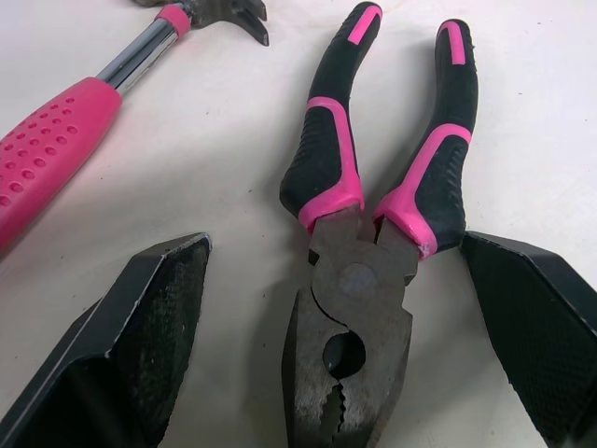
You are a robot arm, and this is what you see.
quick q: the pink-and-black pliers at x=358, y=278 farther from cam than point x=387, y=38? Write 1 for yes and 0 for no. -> 0
